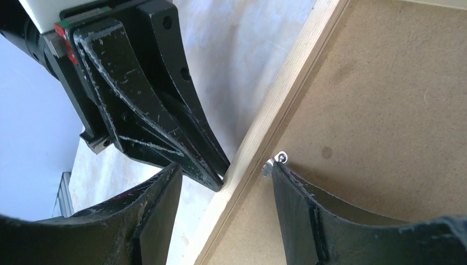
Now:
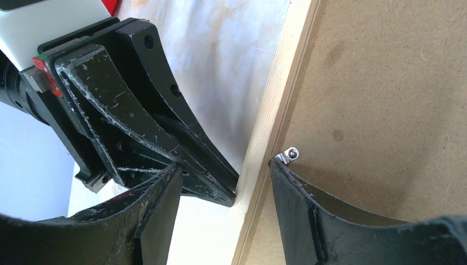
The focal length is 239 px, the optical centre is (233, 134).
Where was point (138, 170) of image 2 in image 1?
[138, 142]
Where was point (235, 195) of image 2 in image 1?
[222, 182]
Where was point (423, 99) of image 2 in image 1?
[413, 140]
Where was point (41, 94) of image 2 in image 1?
[58, 59]
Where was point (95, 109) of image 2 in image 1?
[105, 82]
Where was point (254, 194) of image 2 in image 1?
[239, 185]
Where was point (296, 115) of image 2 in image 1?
[294, 122]
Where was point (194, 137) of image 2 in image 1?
[195, 121]
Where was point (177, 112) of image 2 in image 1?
[181, 96]
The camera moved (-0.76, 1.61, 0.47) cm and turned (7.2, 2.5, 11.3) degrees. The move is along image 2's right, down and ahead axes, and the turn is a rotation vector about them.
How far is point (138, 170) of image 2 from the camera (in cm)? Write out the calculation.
In image 1: (138, 142)
Lens distortion: small
Without the rotation = (138, 142) rotated by (-7.2, -2.5, -11.3) degrees = (131, 193)
Parallax in y = 193 − 170 = 23 px
Pixels from centre = 193 − 134 = 59 px
Depth = (focal length × move down − pixels from centre × move ahead) / parallax = (239 × 1.61 − 59 × 0.47) / 23 = (384.79 − 27.73) / 23 = 357.06 / 23 = 15.5 cm
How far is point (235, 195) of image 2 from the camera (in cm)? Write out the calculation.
In image 1: (222, 182)
Lens distortion: small
Without the rotation = (222, 182) rotated by (-7.2, -2.5, -11.3) degrees = (224, 217)
Parallax in y = 217 − 195 = 22 px
Pixels from centre = 217 − 134 = 83 px
Depth = (focal length × move down − pixels from centre × move ahead) / parallax = (239 × 1.61 − 83 × 0.47) / 22 = (384.79 − 39.01) / 22 = 345.78 / 22 = 15.7 cm
